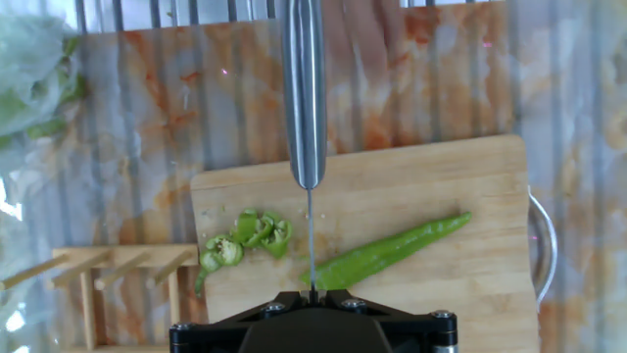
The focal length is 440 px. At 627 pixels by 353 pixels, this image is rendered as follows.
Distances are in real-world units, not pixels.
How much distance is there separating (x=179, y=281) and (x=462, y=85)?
1.189 feet

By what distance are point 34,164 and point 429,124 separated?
0.424 metres

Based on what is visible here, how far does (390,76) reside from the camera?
45.4cm

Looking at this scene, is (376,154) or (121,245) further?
(121,245)

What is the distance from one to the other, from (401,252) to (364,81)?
0.177 metres

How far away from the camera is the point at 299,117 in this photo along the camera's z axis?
0.157 metres

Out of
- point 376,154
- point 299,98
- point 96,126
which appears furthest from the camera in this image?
point 96,126

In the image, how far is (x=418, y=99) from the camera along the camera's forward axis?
0.454m

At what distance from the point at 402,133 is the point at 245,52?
0.601ft

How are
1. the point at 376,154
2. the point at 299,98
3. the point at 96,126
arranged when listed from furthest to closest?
1. the point at 96,126
2. the point at 376,154
3. the point at 299,98

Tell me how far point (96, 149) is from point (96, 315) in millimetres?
182

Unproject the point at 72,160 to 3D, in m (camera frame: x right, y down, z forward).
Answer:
(-0.265, -0.024, 0.479)

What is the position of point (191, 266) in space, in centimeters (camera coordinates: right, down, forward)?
(-13.6, 9.0, 47.7)

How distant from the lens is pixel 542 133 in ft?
1.479

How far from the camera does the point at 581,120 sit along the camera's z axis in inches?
17.62

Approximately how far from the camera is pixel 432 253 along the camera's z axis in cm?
45.0

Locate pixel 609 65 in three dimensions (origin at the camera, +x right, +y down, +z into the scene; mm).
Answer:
(291, -117, 441)

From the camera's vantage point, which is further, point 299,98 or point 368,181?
point 368,181

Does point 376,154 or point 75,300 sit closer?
point 376,154

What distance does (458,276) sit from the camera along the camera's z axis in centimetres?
45.1

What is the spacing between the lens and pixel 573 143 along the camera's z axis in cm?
45.0

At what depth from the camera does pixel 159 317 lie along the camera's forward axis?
1.597ft

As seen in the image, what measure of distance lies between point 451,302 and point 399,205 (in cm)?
11.3
